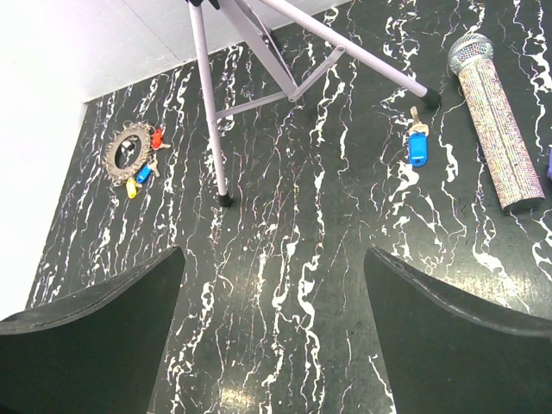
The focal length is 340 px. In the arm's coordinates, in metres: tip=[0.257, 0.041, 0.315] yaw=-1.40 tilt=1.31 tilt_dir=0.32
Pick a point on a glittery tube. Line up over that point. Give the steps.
Glittery tube: at (506, 155)
Spot straight below the gripper: (399, 318)
Offset right in the picture ≈ 0.142 m
Offset up in the picture ≈ 0.157 m
Picture right, in the arm's axes = (cos(yaw), sin(yaw)) = (cos(-1.40), sin(-1.40)) = (0.170, -0.985)
Picture up, in the arm's axes = (-sin(yaw), cos(yaw)) = (0.985, 0.170)
Move = offset right * picture right + offset up * picture up = 0.142 * (0.170, -0.985) + 0.157 * (0.985, 0.170) = (0.179, -0.113) m
New position = tip + move = (0.257, 0.041) + (0.179, -0.113) = (0.436, -0.072) m
Length of the move = sqrt(0.179^2 + (-0.113)^2) = 0.212 m
Lined up to begin with (within 0.02 m)? 0.212 >= 0.02, so no
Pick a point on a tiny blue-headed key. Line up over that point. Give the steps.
Tiny blue-headed key: at (418, 131)
Spot straight below the gripper: (399, 318)
Offset right in the picture ≈ 0.060 m
Offset up in the picture ≈ 0.237 m
Picture right, in the arm's axes = (cos(yaw), sin(yaw)) = (cos(-1.40), sin(-1.40)) = (0.170, -0.985)
Picture up, in the arm's axes = (-sin(yaw), cos(yaw)) = (0.985, 0.170)
Move = offset right * picture right + offset up * picture up = 0.060 * (0.170, -0.985) + 0.237 * (0.985, 0.170) = (0.244, -0.019) m
New position = tip + move = (0.257, 0.041) + (0.244, -0.019) = (0.501, 0.022) m
Length of the move = sqrt(0.244^2 + (-0.019)^2) = 0.245 m
Lined up to begin with (within 0.02 m)? 0.245 >= 0.02, so no
